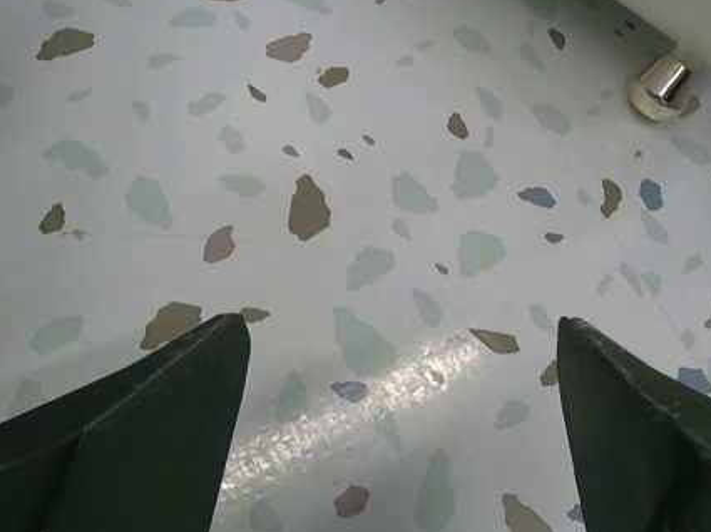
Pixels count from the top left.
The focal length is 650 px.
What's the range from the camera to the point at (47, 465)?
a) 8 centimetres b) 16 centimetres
a
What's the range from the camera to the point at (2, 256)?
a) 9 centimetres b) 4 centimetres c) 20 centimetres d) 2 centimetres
c
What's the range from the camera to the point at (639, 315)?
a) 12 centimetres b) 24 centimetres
b
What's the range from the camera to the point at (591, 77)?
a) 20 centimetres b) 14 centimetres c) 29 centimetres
c
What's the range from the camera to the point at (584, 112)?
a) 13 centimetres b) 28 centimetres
b
